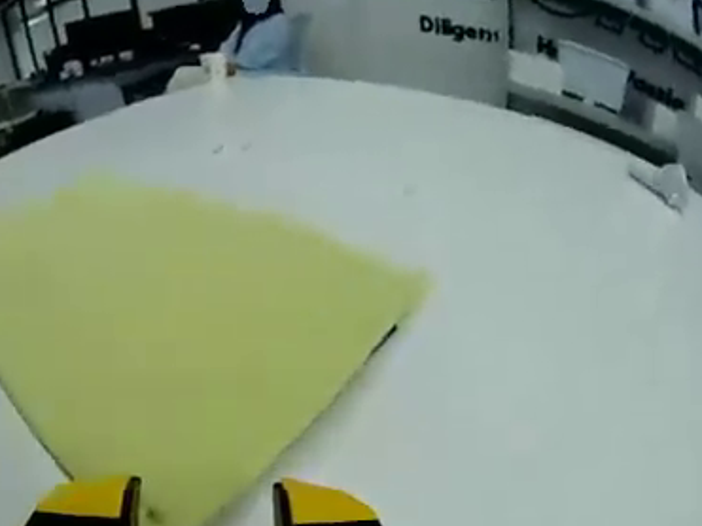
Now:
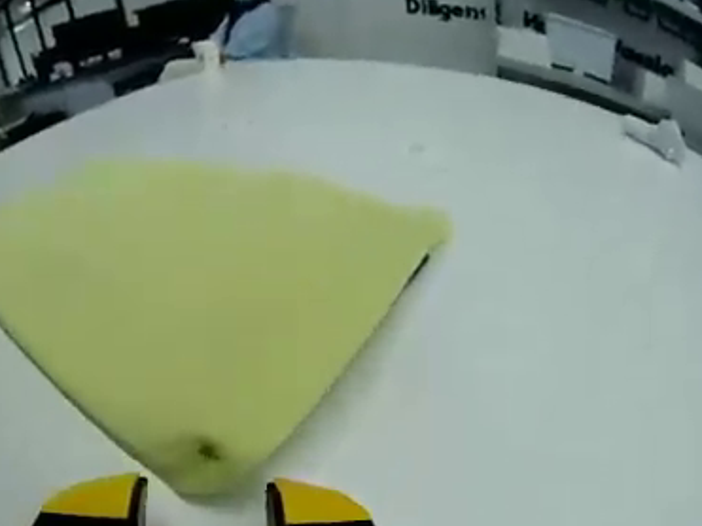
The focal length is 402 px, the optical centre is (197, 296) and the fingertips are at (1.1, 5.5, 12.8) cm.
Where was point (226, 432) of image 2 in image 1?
[174, 493]
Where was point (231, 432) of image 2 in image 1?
[180, 493]
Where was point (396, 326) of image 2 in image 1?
[366, 384]
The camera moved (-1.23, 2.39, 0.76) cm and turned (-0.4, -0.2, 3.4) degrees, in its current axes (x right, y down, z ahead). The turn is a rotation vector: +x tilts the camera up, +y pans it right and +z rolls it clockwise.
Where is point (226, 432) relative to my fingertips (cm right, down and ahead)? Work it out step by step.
Match in image 1: (174, 493)
Lens distortion: too large to triangulate
Depth ≈ 13.6 cm
Right of the camera ≈ 1.0 cm
Down from the camera ≈ 4.8 cm
Offset = (right, down, depth) − fingertips = (1.0, 4.8, 13.6) − (1.1, 5.5, 12.8) = (-0.1, -0.7, 0.8) cm
Between the fingers? maybe
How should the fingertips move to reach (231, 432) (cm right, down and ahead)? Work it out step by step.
Match in image 1: (180, 493)
Lens distortion: too large to triangulate
Depth ≈ 13.6 cm
Right of the camera ≈ 1.2 cm
Down from the camera ≈ 4.8 cm
Offset = (right, down, depth) − fingertips = (1.2, 4.8, 13.6) − (1.1, 5.5, 12.8) = (0.1, -0.7, 0.8) cm
Between the fingers? maybe
